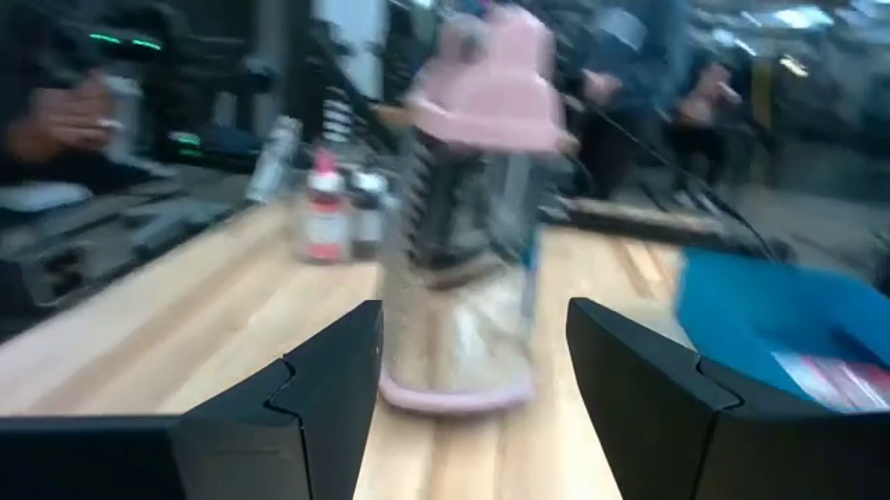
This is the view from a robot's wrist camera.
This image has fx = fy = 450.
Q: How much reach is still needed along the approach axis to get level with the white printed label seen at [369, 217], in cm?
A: 38.0 cm
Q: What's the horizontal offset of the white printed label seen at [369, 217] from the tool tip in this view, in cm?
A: left 9.2 cm
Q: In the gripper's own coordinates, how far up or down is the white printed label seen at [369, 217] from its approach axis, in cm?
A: down 8.9 cm
